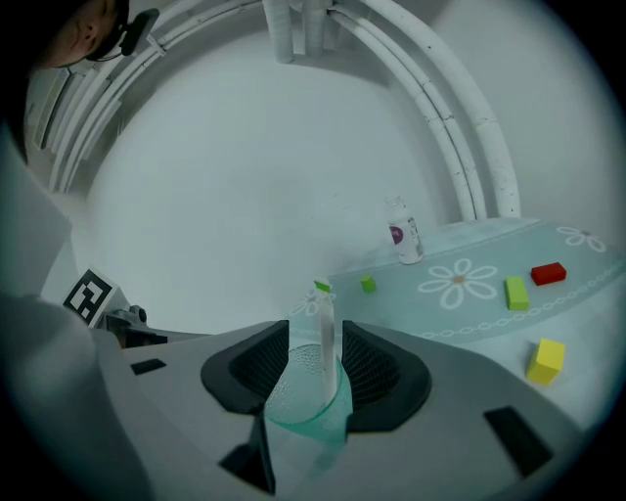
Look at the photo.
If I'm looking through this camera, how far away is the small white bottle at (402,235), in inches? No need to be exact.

~13 in

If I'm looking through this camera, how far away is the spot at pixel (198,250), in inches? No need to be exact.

~28 in

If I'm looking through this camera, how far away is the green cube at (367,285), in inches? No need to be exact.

~14 in

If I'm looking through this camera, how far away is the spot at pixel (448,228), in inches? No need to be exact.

~17 in

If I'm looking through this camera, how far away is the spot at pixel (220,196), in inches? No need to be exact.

~26 in

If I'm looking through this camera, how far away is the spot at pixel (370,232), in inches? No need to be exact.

~28 in

